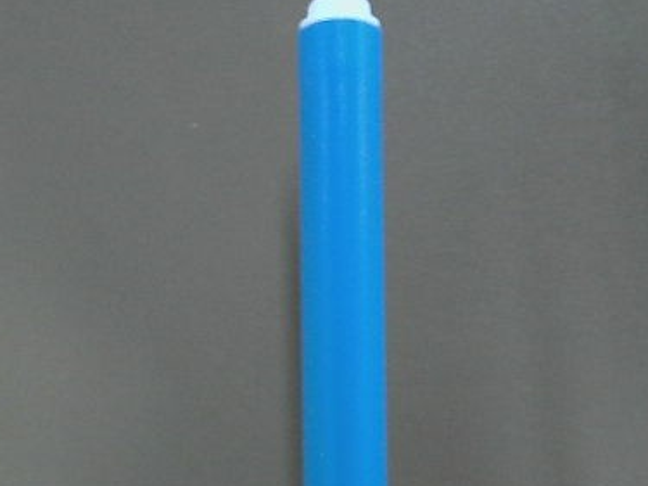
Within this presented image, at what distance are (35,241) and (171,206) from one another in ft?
0.133

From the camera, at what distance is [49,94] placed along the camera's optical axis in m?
0.217

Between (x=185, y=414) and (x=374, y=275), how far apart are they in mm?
96

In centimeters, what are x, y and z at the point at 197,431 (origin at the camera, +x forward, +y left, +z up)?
(21.7, 3.4, -5.1)

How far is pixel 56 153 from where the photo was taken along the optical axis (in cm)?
21.8

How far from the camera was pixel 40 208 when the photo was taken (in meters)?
0.219

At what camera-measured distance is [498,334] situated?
210mm

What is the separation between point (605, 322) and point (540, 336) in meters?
0.017

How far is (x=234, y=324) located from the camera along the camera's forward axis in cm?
21.6

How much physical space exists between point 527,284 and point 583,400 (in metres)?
0.032

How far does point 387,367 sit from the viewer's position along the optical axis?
0.213m

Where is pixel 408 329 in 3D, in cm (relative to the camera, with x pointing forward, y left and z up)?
(21.2, -2.2, -2.3)

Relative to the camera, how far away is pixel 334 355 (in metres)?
0.143

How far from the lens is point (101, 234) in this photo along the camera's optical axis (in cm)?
21.8

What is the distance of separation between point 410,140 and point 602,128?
0.048 metres

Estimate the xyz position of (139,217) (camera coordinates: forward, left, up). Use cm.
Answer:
(21.7, 5.1, 0.7)

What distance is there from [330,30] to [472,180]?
8.2 cm

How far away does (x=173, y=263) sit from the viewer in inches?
8.52
